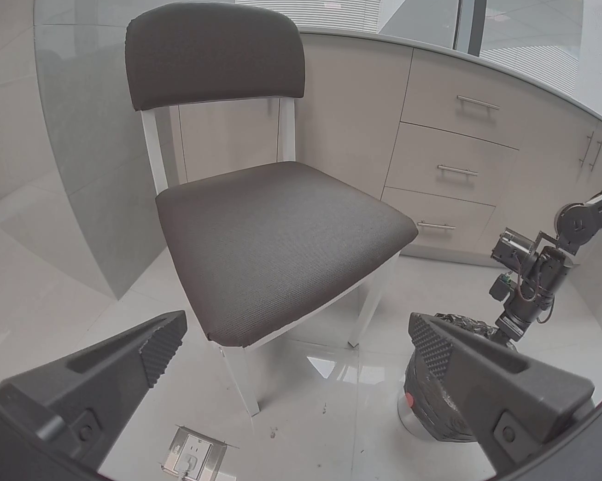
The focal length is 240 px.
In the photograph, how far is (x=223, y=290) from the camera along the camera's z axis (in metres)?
0.26

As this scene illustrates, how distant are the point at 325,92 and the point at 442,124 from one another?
37.5 centimetres

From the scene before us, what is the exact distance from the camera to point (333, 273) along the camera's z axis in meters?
0.29

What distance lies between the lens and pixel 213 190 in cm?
42.9

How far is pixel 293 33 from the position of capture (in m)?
0.41

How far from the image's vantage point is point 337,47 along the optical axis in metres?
0.53

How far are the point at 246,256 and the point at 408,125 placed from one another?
636 millimetres

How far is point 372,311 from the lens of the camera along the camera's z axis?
577mm

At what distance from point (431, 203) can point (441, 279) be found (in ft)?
1.12

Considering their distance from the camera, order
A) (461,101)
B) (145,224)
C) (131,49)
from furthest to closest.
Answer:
(145,224) > (461,101) > (131,49)

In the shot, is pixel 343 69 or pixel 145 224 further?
pixel 145 224

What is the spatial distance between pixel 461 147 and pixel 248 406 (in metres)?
0.91

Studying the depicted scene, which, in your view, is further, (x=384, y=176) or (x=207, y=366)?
(x=384, y=176)

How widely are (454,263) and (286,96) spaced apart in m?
1.01

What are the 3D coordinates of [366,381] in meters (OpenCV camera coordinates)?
(0.177, 0.388, 0.605)

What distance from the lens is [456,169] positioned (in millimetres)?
683

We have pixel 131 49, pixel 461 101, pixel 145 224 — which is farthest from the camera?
pixel 145 224

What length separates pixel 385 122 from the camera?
25.28 inches

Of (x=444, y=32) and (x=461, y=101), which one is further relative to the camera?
(x=444, y=32)

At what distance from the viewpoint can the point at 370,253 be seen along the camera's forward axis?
0.33 m

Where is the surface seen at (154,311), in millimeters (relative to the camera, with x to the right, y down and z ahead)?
(-469, 245, 697)

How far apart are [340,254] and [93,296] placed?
2.877 feet

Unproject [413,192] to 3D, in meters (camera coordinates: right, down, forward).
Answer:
(0.393, -0.157, 0.774)
